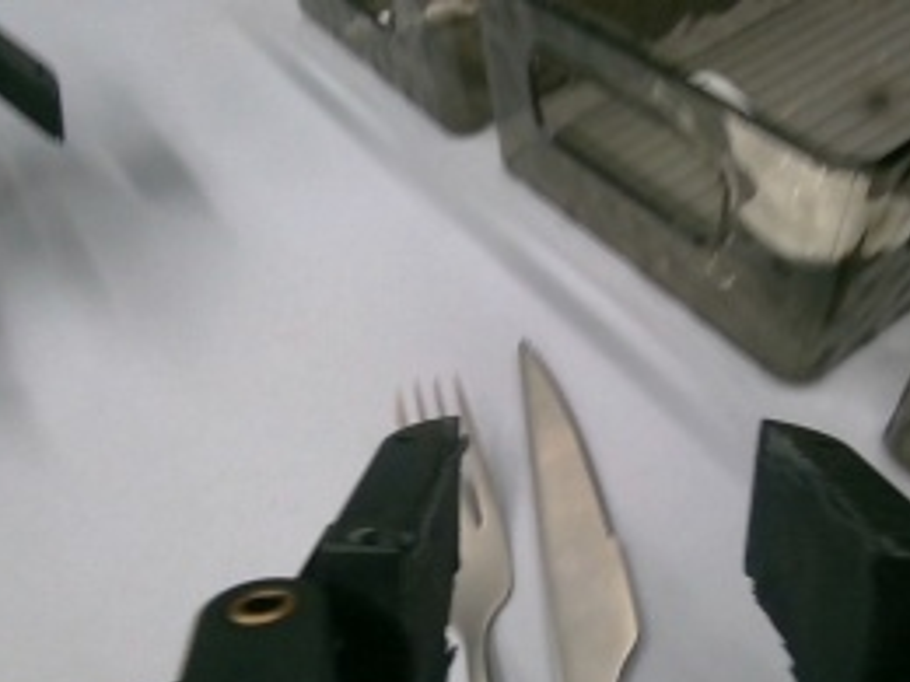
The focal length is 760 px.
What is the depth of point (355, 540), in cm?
7.1
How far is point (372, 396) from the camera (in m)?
0.233
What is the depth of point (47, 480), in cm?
22.7
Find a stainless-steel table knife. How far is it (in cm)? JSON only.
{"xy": [589, 603], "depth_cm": 18.6}
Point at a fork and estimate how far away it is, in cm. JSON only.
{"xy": [484, 582], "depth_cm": 19.1}
